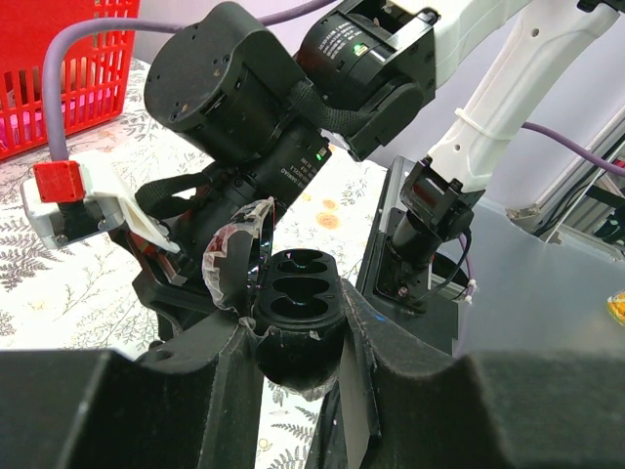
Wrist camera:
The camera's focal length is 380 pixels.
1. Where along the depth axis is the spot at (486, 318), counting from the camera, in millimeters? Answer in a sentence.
The distance from the camera to the spot at (486, 318) is 508 mm.
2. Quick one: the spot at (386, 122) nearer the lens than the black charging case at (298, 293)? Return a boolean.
false
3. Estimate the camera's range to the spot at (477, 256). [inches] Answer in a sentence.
The z-distance from the camera to the spot at (477, 256) is 24.0 in.
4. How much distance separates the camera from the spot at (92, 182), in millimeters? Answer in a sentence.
Seen from the camera, the spot at (92, 182) lies at a depth of 187 mm.
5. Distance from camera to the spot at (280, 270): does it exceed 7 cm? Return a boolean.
true
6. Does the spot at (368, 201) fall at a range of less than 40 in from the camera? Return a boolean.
true
